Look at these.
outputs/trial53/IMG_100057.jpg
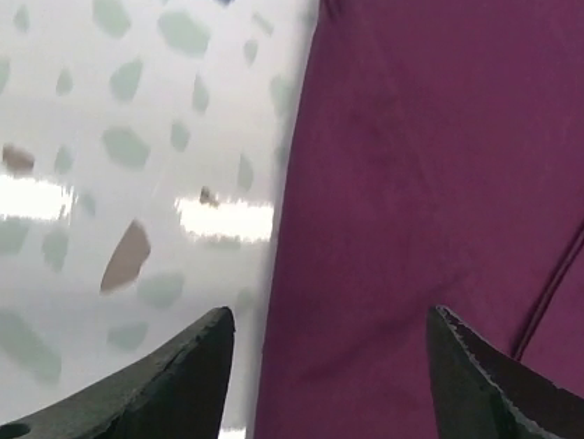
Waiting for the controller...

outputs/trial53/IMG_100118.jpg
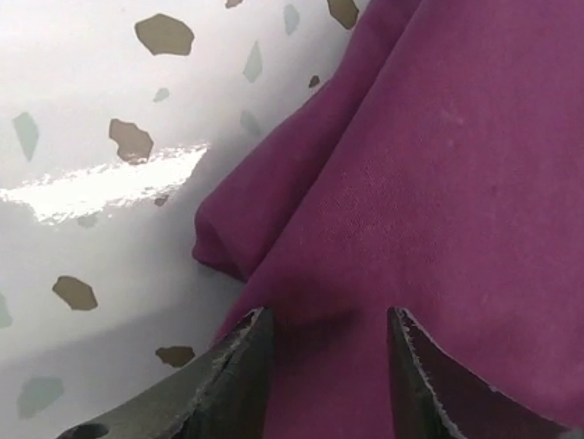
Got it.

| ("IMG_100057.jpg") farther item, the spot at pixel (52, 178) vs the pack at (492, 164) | the pack at (492, 164) |
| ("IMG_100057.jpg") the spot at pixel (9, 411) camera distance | 201 mm |
